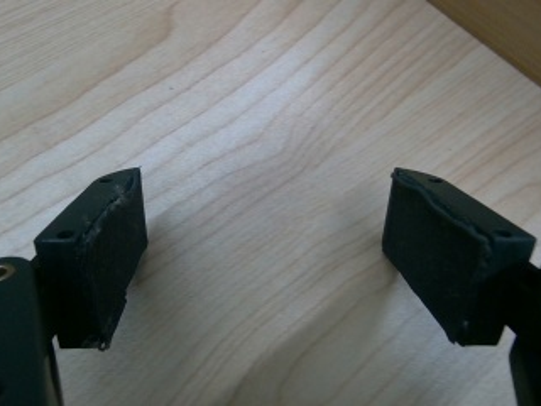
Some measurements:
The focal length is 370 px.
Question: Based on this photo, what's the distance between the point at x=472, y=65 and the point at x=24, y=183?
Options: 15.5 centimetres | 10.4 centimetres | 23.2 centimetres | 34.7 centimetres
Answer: 15.5 centimetres

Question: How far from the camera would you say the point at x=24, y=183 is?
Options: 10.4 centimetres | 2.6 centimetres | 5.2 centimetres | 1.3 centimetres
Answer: 10.4 centimetres

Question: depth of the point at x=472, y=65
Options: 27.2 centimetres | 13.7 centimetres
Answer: 13.7 centimetres

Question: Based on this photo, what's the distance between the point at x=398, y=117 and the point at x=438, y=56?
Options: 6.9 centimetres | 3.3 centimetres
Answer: 3.3 centimetres

